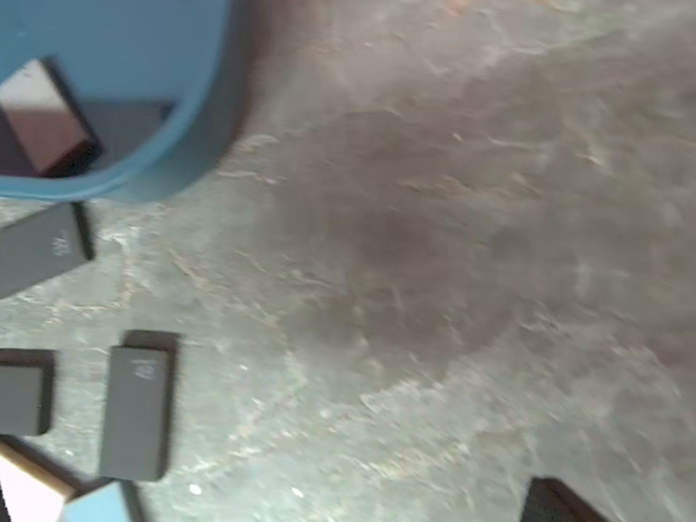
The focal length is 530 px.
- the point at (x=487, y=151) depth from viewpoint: 8.1 in.
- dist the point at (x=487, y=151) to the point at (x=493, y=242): 1.3 in.
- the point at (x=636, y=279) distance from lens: 7.9 in.
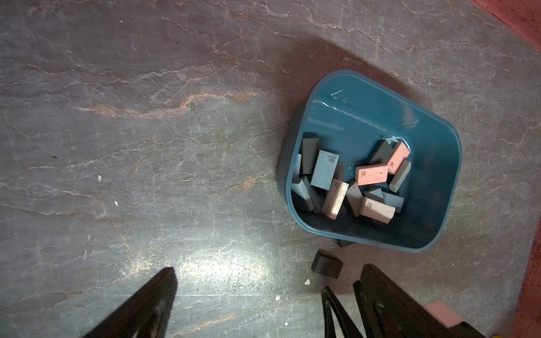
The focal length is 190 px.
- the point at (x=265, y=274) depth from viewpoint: 10.3 in.
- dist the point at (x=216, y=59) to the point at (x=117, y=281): 10.2 in.
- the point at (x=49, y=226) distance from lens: 7.4 in.
